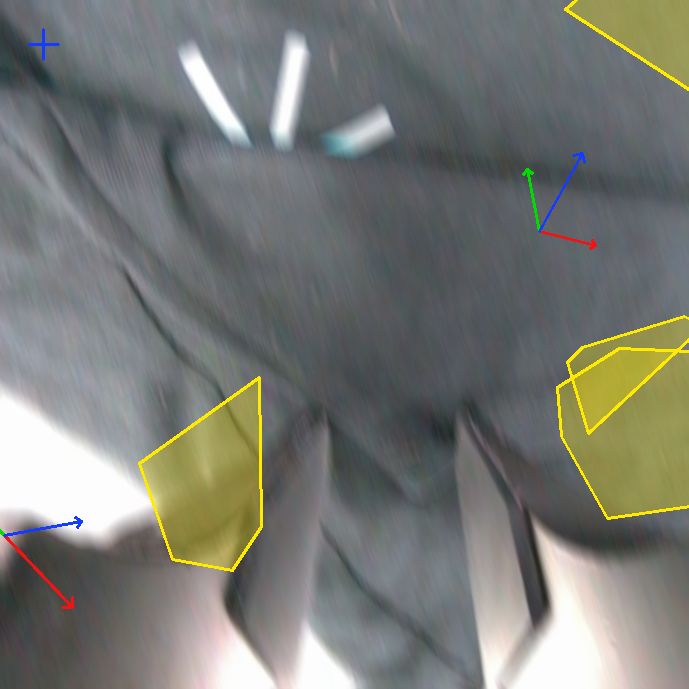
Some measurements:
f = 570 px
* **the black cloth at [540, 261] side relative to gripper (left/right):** Right
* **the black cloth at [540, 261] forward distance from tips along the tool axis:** 1 centimetre
